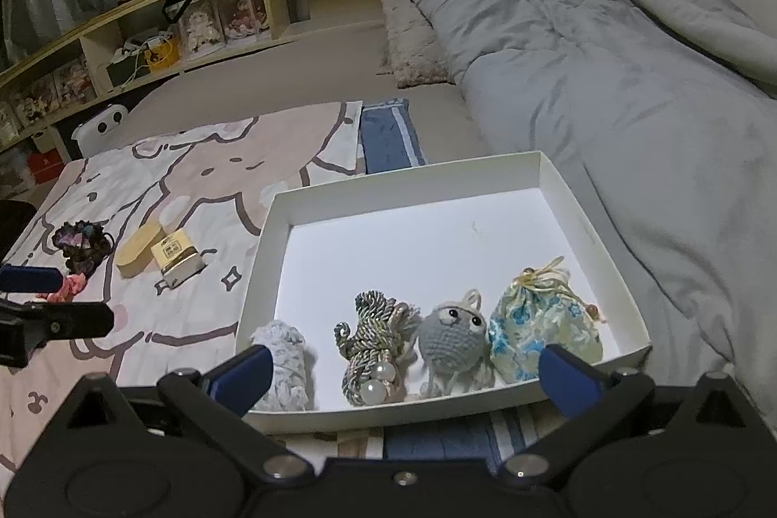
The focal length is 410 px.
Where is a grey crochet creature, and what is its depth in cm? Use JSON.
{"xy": [451, 337], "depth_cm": 29.6}
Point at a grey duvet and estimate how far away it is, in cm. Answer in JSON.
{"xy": [694, 135], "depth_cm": 30.7}
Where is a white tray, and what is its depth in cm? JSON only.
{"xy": [423, 235], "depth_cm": 45.1}
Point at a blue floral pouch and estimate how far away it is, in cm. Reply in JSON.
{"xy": [537, 312], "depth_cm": 33.5}
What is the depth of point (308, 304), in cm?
39.9
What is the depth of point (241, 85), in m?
0.94
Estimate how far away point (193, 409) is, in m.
0.07
